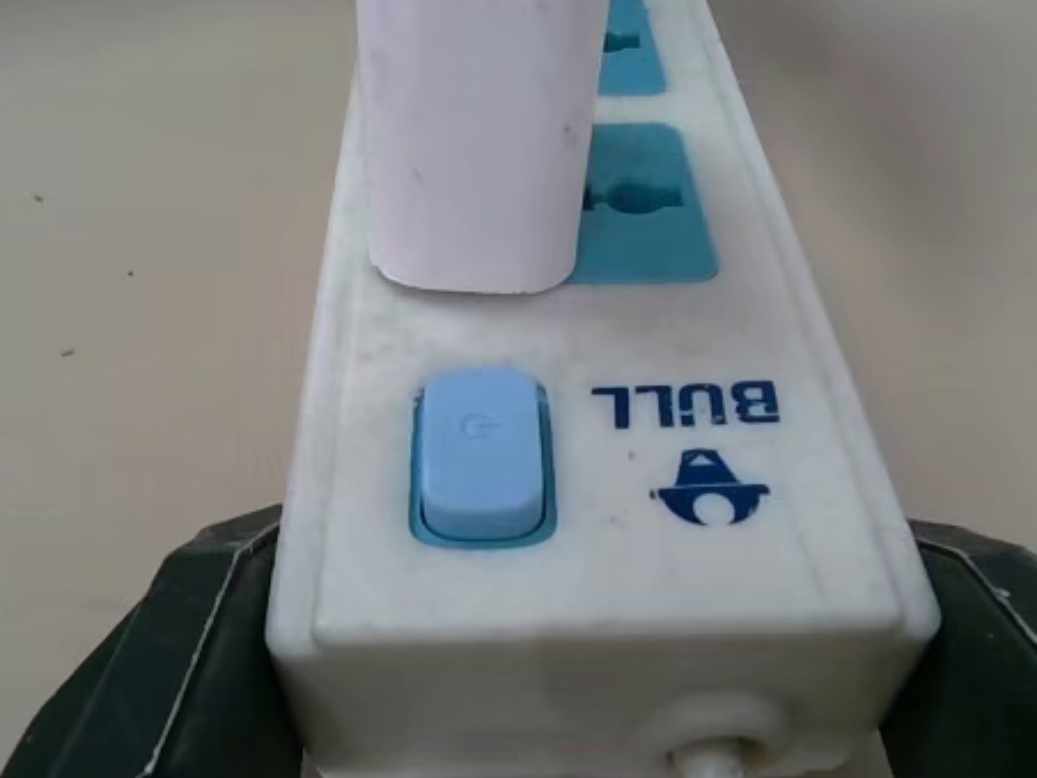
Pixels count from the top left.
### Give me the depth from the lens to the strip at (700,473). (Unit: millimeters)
Roughly 81 mm from the viewpoint.

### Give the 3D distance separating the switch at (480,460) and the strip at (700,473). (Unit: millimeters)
I'd say 20 mm.

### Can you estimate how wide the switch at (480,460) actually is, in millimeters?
13 mm, roughly.

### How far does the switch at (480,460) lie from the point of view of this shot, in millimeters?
Approximately 78 mm.

